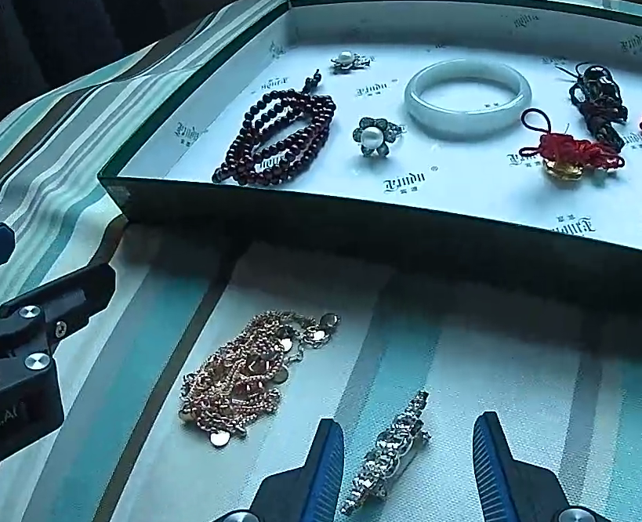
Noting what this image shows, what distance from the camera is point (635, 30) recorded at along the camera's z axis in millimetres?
231

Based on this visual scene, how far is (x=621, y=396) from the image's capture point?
0.13 m

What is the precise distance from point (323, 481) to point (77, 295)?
0.11 meters

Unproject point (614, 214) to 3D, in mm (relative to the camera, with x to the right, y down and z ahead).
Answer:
(122, -23, 174)

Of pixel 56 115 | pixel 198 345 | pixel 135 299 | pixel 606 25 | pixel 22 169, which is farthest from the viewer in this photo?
pixel 56 115

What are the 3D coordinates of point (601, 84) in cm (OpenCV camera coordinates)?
(14.5, -10.1, 21.4)

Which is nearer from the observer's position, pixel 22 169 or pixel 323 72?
pixel 323 72

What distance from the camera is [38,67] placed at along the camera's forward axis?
701 mm

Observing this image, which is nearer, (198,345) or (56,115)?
(198,345)

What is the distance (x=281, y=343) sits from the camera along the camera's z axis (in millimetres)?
175

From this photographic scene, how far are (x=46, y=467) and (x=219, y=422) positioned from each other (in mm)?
91

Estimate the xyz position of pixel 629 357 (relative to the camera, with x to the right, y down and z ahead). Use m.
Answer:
(0.104, 0.031, 0.135)

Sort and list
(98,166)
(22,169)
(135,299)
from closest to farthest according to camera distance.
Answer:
(135,299) → (98,166) → (22,169)

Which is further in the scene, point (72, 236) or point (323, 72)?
point (323, 72)

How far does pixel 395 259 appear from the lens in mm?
180

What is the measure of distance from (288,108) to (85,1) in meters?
0.66

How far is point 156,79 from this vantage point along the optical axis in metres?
0.38

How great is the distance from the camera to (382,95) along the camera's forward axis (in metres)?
0.27

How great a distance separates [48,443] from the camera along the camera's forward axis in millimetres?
177

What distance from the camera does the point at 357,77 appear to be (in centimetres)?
29.2

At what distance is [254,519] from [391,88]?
0.25 meters

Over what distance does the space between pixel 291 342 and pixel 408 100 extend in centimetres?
14.6

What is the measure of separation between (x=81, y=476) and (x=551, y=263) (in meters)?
0.20
